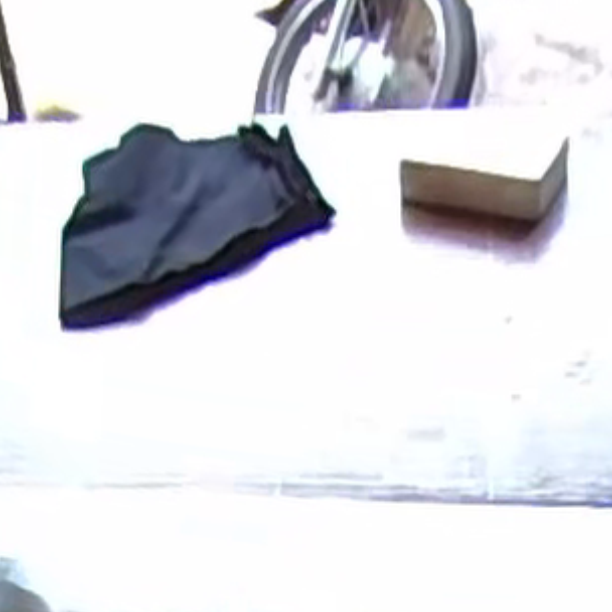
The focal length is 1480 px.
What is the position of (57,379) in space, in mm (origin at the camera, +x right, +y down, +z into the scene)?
(-145, 43, 859)

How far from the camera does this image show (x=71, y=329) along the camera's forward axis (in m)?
0.845

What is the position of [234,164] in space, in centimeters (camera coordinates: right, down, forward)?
(-4.6, -9.0, 95.0)

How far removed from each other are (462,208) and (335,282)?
0.290 feet

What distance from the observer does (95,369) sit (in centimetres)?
86.4

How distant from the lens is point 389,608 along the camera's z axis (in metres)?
1.831

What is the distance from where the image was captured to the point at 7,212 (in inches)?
38.18

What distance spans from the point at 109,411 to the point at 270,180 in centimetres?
18.3

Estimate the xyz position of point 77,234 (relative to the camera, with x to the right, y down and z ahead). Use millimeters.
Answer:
(-137, -43, 890)

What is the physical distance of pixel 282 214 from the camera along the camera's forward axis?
0.926m

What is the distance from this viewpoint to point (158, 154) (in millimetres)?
964

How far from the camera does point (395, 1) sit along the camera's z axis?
2.823 meters

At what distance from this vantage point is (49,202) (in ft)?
3.167

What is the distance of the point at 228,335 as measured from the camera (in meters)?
0.890
